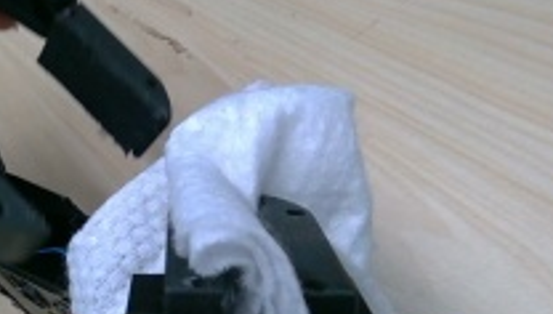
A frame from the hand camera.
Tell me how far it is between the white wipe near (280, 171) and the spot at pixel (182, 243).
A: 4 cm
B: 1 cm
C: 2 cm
A: 4 cm
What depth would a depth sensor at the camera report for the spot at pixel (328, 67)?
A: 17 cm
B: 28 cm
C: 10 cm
B: 28 cm
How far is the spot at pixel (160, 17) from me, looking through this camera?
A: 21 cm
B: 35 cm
B: 35 cm
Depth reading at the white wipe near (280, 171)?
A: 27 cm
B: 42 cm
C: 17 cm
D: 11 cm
D: 11 cm
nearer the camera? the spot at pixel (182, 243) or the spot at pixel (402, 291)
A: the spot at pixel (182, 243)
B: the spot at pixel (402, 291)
A: the spot at pixel (182, 243)
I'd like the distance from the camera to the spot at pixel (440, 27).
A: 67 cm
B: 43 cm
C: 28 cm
C: 28 cm
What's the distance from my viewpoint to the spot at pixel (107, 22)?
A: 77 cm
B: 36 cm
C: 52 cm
B: 36 cm
